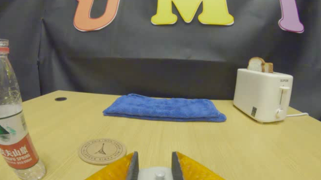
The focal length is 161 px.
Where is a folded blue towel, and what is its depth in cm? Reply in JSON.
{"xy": [164, 107], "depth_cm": 50.4}
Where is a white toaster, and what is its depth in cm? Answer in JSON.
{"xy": [263, 94], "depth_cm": 39.3}
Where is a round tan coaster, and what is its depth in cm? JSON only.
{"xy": [102, 151], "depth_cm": 27.2}
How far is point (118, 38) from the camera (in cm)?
74.3
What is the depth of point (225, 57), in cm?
62.0
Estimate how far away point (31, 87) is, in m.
0.88
